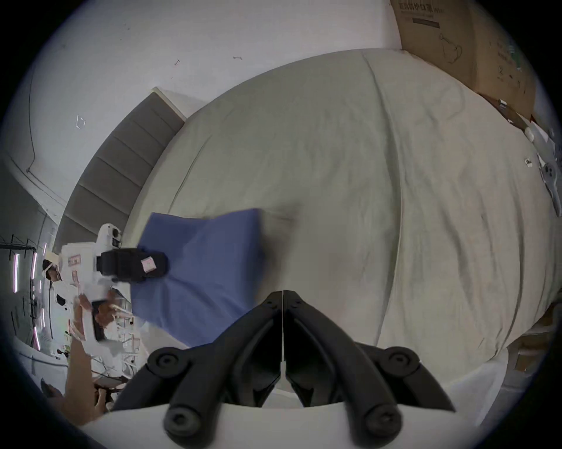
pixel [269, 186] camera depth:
25.2 cm.
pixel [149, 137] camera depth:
68.8 cm.
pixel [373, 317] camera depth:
12.8 cm.
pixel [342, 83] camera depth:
31.8 cm.
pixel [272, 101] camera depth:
40.0 cm.
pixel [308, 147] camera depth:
25.5 cm.
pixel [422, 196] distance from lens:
15.1 cm.
